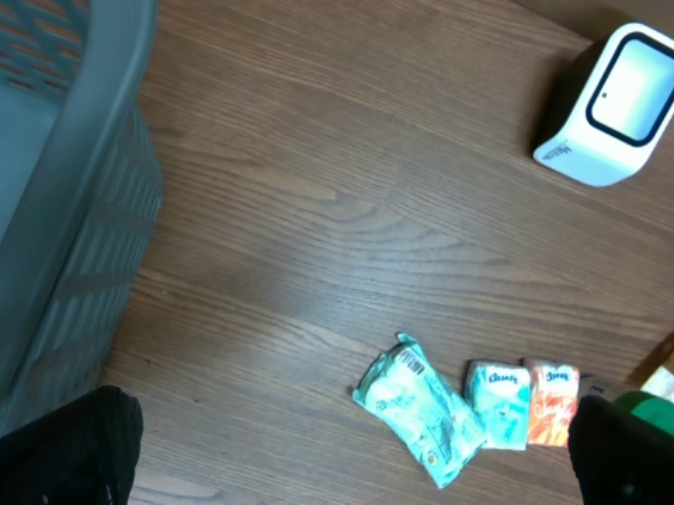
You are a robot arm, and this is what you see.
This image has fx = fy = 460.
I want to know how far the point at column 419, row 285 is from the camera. Close to 435 mm.
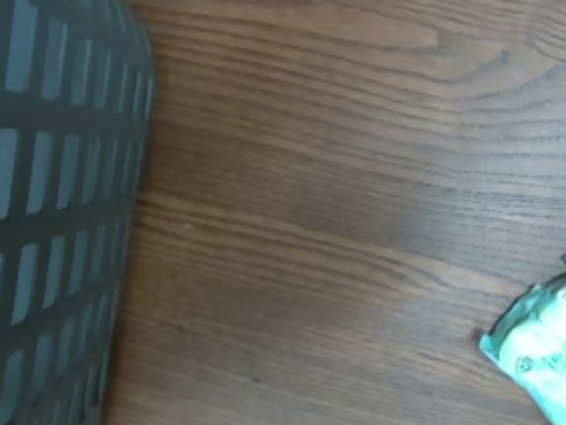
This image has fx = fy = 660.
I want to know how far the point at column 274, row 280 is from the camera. Close to 379 mm.
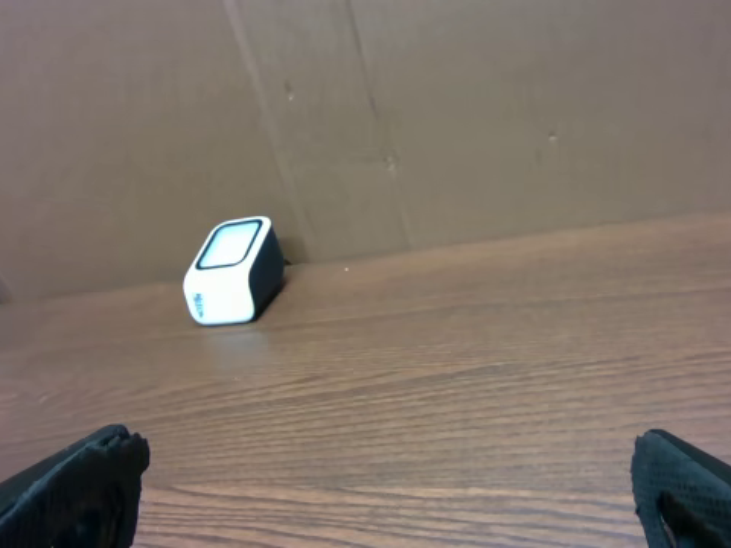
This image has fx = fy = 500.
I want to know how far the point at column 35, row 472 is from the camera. Close to 74 mm.
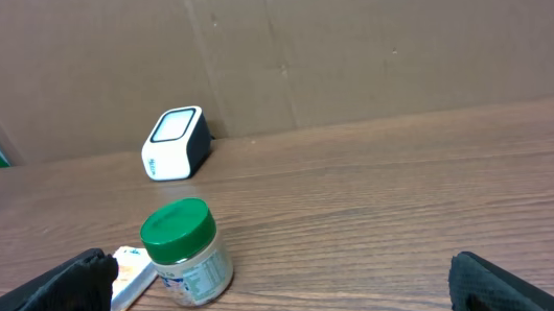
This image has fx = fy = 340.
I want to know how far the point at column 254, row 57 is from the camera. Close to 611 mm.
